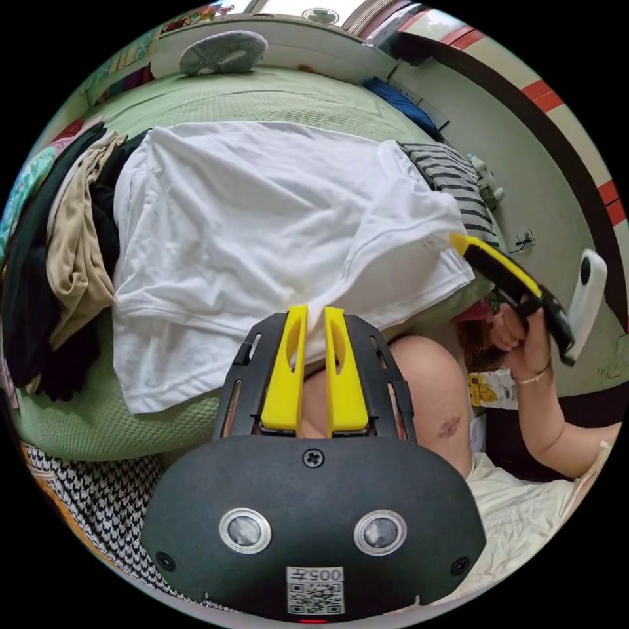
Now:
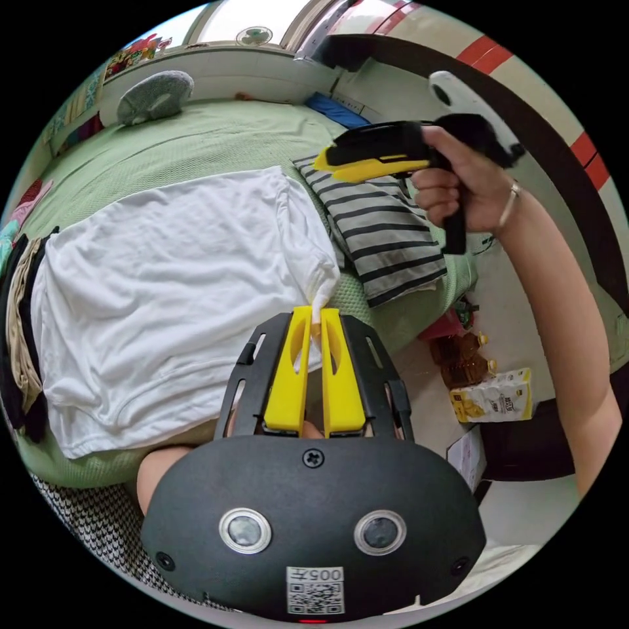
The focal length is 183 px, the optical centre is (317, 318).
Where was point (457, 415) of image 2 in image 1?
[471, 397]
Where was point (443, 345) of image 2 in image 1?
[469, 330]
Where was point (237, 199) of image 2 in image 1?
[376, 160]
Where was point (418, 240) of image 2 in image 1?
[488, 229]
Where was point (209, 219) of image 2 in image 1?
[363, 168]
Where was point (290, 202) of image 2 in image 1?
[414, 176]
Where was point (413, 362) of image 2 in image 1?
[444, 339]
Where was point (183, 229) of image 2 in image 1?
[343, 167]
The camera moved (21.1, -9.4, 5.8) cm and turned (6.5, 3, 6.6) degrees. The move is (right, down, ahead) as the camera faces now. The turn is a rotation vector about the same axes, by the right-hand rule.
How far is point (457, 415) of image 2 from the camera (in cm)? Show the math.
Match in image 1: (471, 397)
Lens distortion: too large to triangulate
Depth by eye ≈ 95.5 cm
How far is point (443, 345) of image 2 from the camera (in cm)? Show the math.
Match in image 1: (469, 330)
Lens distortion: too large to triangulate
Depth by eye ≈ 94.7 cm
